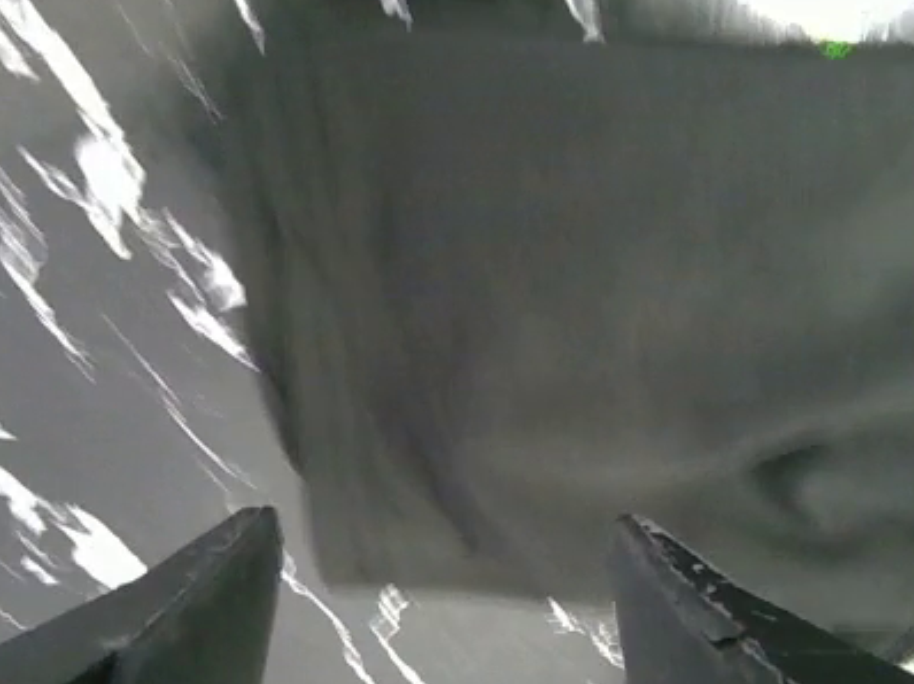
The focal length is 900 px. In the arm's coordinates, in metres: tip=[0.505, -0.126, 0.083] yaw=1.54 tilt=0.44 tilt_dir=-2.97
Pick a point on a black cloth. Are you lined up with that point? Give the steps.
Black cloth: pixel (843, 317)
Going straight down, the gripper lands at: (473, 382)
Error right in the image: about 0.079 m
Error up in the image: about 0.020 m
Image right, in the arm's axes = (cos(yaw), sin(yaw)) = (cos(1.54), sin(1.54)) = (0.031, 1.000)
Image up, in the arm's axes = (-sin(yaw), cos(yaw)) = (-1.000, 0.031)
Move = error right * image right + error up * image up = 0.079 * (0.031, 1.000) + 0.020 * (-1.000, 0.031) = (-0.018, 0.080) m
New position = tip + move = (0.505, -0.126) + (-0.018, 0.080) = (0.487, -0.046) m
Length of the move = sqrt((-0.018)^2 + 0.080^2) = 0.082 m
Lined up (within 0.02 m)? 0.082 >= 0.02, so no
